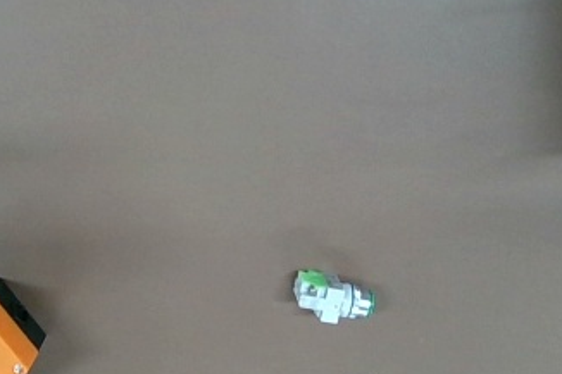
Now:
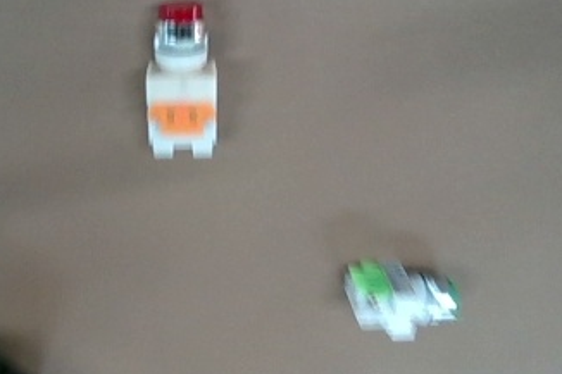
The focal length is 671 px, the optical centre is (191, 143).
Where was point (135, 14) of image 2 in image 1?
[178, 62]
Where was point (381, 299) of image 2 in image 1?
[318, 289]
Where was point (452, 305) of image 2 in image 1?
[369, 308]
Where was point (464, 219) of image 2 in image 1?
[385, 249]
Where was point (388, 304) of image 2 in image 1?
[323, 292]
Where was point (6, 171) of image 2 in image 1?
[66, 157]
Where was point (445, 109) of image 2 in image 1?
[376, 161]
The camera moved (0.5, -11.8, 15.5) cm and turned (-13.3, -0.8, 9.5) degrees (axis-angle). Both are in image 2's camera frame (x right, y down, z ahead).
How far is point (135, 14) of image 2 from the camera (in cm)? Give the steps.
Same point in image 1: (178, 62)
Lens distortion: small
Without the rotation = (178, 62) rotated by (13.3, 0.8, -9.5) degrees = (160, -100)
Shift in y = -100 - 14 = -114 px
Pixels from centre = -100 - 143 = -243 px
Depth = (focal length * move down - pixels from centre * move ahead) / shift = (671 * (-11.8) - (-243) * 15.5) / (-114) = (-7917.8 - (-3766.5)) / (-114) = -4151.3 / (-114) = 36.4 cm
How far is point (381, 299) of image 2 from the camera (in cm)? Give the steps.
Same point in image 1: (318, 289)
Lens distortion: small
Without the rotation = (318, 289) rotated by (13.3, 0.8, -9.5) degrees = (334, 109)
Shift in y = 109 - 299 = -190 px
Pixels from centre = 109 - 143 = -34 px
Depth = (focal length * move down - pixels from centre * move ahead) / shift = (671 * (-11.8) - (-34) * 15.5) / (-190) = (-7917.8 - (-527)) / (-190) = -7390.8 / (-190) = 38.9 cm
